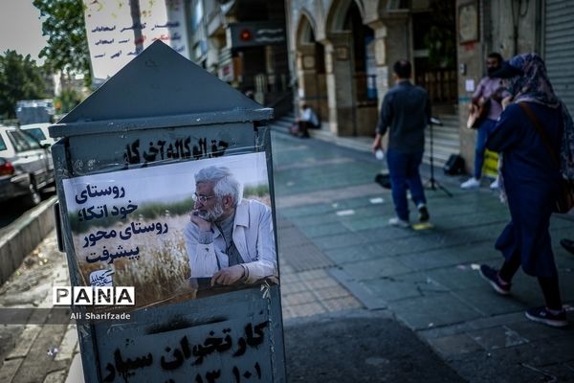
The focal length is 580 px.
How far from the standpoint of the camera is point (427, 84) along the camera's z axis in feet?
47.0

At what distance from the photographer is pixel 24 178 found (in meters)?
8.99

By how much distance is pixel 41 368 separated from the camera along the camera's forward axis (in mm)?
3910

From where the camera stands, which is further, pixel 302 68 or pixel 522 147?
pixel 302 68

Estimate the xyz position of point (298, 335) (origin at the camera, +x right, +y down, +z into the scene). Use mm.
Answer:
(78, 1022, 4121)

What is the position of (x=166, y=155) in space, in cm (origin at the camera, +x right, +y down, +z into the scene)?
(-46, -14, 222)

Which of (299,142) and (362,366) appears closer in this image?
(362,366)

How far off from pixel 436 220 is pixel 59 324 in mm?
4406

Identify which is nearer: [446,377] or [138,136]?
[138,136]

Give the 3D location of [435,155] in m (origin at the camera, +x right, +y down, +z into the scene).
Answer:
(2.93, -0.71, 11.42)

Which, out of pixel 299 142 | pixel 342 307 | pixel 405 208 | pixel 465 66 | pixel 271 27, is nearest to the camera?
pixel 342 307

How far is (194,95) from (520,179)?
2.57m

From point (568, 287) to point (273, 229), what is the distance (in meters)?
3.37

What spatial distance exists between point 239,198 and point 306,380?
1715 mm

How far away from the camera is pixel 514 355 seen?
3656 millimetres

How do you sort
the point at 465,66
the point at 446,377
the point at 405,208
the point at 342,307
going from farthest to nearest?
the point at 465,66 > the point at 405,208 > the point at 342,307 > the point at 446,377

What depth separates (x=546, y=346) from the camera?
3744 millimetres

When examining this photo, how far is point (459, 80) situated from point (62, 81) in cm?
729

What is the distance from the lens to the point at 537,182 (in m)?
3.88

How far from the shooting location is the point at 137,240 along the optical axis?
86.9 inches

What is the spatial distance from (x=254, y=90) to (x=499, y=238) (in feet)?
82.4

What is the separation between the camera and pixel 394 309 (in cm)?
452

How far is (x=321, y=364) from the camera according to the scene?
3.71m
